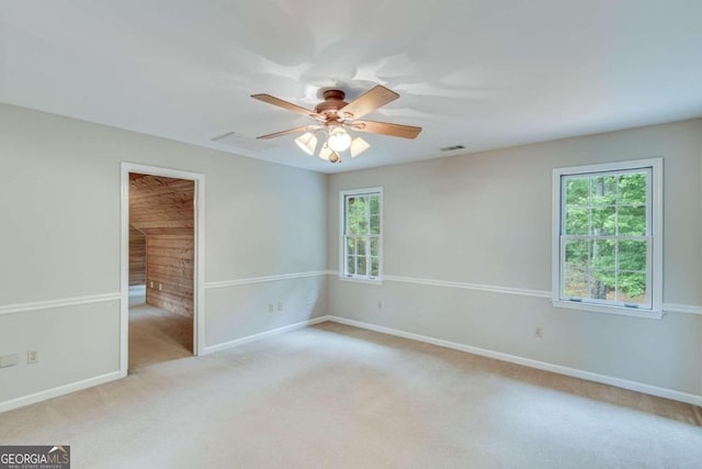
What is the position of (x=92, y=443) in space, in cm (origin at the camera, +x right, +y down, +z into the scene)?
(-179, 144, 233)

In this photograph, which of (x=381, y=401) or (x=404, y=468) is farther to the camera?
(x=381, y=401)

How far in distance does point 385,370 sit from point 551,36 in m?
3.20

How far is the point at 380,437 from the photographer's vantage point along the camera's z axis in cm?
243

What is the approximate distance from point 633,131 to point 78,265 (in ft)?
17.7

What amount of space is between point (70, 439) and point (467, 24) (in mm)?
3628

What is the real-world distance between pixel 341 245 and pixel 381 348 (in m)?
1.90

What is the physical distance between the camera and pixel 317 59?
6.59 ft

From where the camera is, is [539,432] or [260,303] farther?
[260,303]

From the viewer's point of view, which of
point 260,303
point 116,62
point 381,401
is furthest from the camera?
point 260,303

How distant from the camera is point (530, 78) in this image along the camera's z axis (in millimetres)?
2234

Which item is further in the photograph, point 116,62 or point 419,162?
point 419,162

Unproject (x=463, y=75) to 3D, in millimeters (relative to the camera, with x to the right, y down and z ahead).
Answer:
(736, -1041, 2203)

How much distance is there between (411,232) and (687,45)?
10.8 ft

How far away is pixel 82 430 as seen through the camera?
8.16 feet

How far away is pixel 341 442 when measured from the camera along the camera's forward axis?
93.6 inches

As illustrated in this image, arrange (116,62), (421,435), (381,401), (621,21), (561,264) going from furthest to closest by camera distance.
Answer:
(561,264)
(381,401)
(421,435)
(116,62)
(621,21)

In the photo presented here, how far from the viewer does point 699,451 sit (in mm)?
2311

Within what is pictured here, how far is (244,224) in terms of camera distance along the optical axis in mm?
4512

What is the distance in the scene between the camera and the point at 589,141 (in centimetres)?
347

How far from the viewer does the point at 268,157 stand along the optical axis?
4605 mm

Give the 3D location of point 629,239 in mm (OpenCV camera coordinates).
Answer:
(2725, 54, 3299)

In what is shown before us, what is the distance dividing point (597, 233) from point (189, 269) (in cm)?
583
